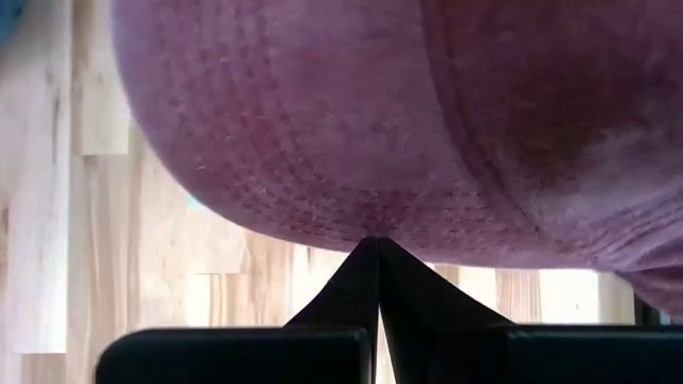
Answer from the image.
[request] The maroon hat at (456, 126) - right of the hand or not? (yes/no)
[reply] yes
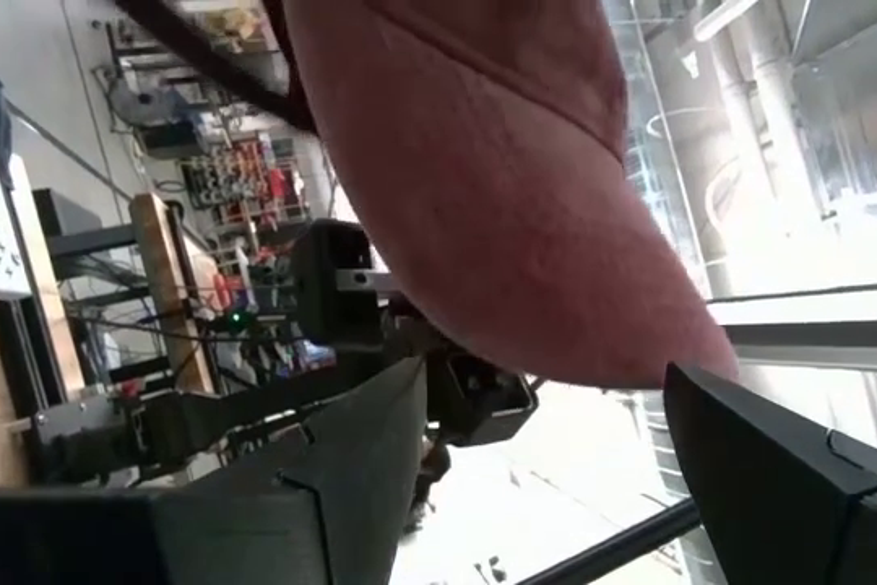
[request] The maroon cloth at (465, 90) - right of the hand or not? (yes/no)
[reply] no
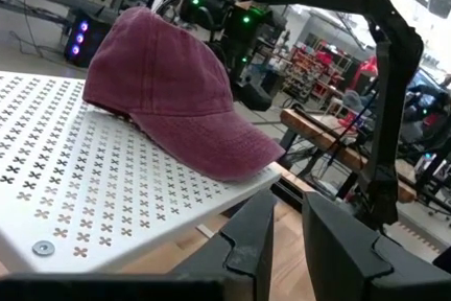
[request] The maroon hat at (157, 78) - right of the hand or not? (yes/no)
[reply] no
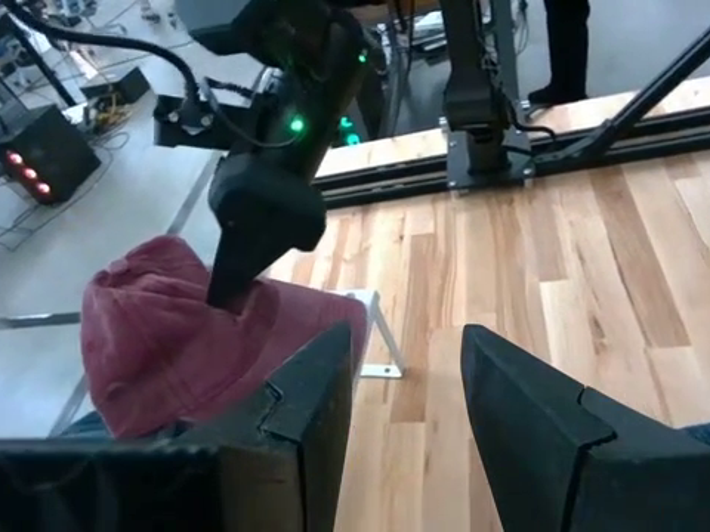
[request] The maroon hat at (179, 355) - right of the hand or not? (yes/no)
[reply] no
